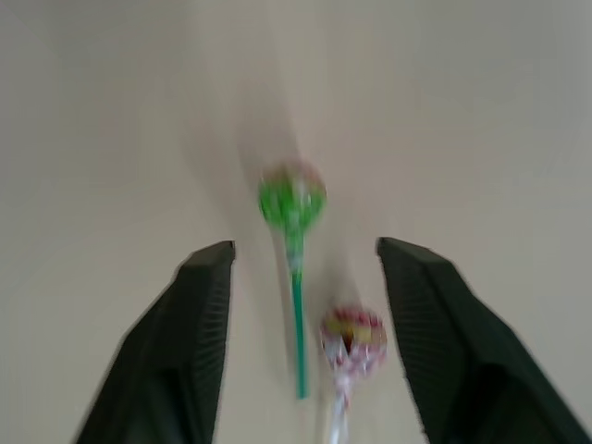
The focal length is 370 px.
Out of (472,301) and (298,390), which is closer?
(472,301)

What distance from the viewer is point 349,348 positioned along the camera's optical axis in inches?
5.81

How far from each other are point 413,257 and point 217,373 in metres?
0.05

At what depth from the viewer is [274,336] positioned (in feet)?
0.52

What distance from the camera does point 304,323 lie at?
16.0 cm

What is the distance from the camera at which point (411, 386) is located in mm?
80

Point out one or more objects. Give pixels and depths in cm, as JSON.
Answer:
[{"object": "pink-white lollipop", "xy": [351, 334], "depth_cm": 14.7}, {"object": "green lollipop", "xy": [292, 196], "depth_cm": 13.4}]

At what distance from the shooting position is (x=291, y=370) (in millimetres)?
159

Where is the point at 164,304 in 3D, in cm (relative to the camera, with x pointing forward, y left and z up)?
(7.2, 2.5, -1.7)

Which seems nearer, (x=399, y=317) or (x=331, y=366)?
(x=399, y=317)

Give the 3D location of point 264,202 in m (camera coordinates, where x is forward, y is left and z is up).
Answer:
(0.138, 0.010, 0.007)

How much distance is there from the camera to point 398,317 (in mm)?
91

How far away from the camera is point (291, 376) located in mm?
159

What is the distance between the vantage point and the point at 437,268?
0.07m

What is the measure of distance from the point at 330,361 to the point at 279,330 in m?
0.03

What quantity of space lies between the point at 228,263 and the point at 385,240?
0.04 metres
